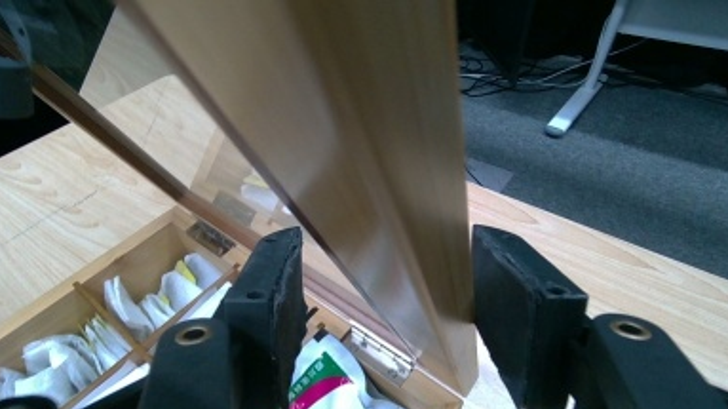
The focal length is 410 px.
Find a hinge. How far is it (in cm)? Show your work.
Location: (377, 354)
Opposite edges: (348, 337), (408, 375)
Size in pixels = sqrt((408 - 348)**2 + (375 - 337)**2) = 71 px
Real size ~ 3.6 cm
Distance = focal length * real size / size in pixels = 410 * 3.6 / 71 = 20.8 cm
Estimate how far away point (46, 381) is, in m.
0.222
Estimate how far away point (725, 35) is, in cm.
137.8
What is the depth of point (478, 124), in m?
1.616
